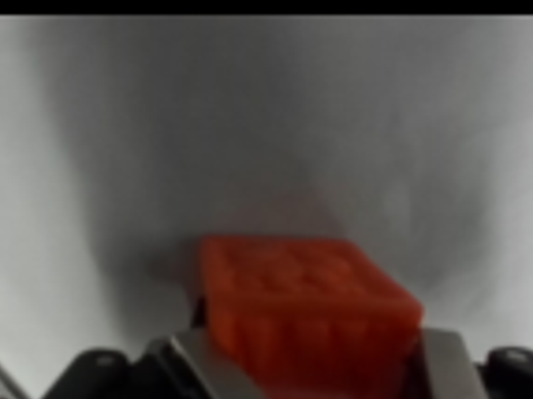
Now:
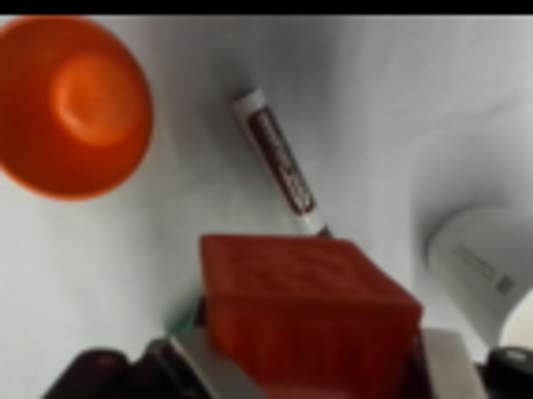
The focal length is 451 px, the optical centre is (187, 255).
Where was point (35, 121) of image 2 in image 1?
out of view
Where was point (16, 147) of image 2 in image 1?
out of view
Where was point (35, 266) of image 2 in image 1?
out of view
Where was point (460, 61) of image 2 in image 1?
hidden
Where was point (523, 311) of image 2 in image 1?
out of view
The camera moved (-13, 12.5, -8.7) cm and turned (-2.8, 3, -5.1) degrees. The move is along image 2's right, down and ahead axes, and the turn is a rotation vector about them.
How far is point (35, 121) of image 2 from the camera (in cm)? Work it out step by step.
Match in image 1: out of view, so can't triangulate
Estimated depth ≈ 24.7 cm
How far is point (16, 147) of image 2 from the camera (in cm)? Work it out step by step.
Match in image 1: out of view, so can't triangulate
Estimated depth ≈ 21.9 cm
